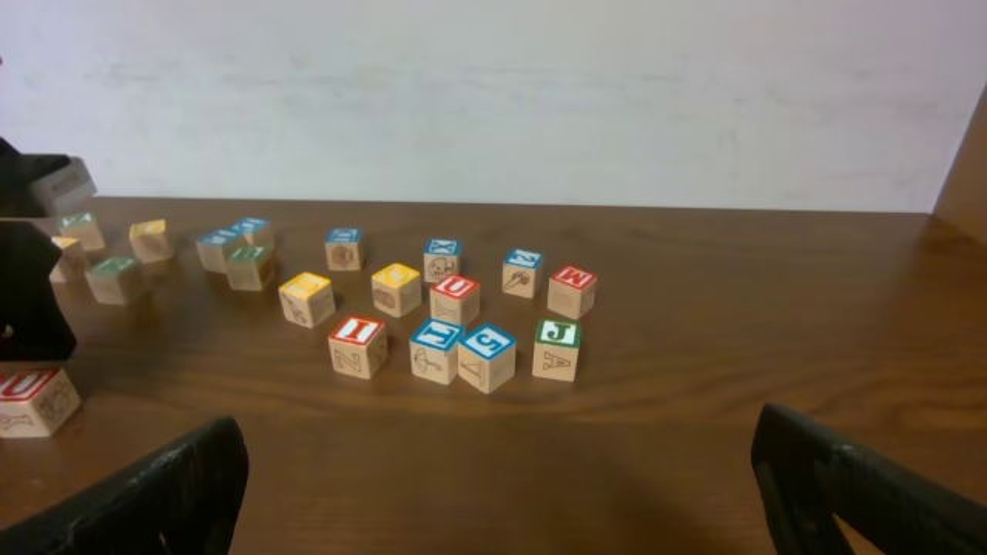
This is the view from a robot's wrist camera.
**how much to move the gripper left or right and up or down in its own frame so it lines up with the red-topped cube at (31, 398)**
26.7cm left, 11.4cm down

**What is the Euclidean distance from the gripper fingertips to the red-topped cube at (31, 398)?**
around 33.1cm

